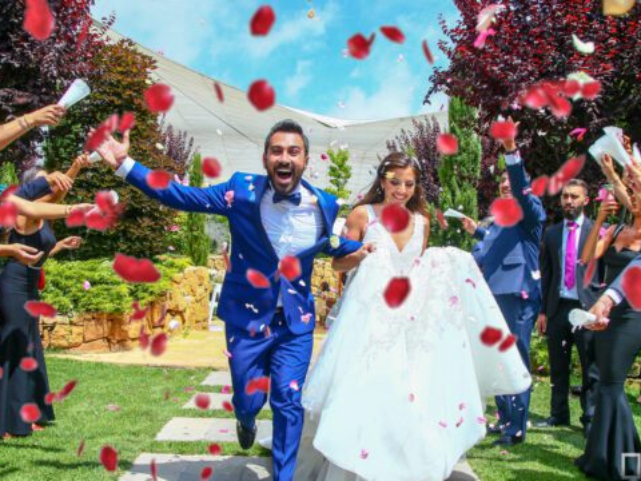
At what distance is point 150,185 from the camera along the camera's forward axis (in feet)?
12.3

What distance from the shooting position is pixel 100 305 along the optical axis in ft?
31.2

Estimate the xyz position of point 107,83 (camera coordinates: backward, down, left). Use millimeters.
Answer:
(-11598, -2482, 3369)

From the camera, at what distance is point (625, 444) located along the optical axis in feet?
14.1

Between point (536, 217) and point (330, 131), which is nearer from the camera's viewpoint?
point (536, 217)

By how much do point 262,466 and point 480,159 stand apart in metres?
10.6

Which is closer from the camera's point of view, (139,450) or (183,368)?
(139,450)

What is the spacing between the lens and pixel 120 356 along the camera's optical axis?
31.0 ft

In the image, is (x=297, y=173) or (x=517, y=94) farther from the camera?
(x=517, y=94)

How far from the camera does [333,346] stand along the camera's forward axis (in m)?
3.85

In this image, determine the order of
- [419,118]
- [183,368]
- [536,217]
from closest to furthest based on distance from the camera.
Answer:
[536,217] → [183,368] → [419,118]

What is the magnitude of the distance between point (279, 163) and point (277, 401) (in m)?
1.28

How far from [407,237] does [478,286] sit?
0.52 metres

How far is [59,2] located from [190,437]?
8.10 metres

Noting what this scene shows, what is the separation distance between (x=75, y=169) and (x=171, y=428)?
83.8 inches

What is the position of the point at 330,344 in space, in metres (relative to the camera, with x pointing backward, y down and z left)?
(-3.89, 0.55, -0.05)

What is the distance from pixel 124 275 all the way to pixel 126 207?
8471 mm

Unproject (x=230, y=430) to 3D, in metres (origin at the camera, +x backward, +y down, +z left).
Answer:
(-5.44, 1.41, 0.67)

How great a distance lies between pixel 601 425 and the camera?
4369mm

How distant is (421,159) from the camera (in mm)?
19662

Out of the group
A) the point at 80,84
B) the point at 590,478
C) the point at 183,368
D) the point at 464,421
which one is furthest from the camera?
the point at 183,368

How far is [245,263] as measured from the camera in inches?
158

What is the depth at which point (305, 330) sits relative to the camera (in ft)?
13.3
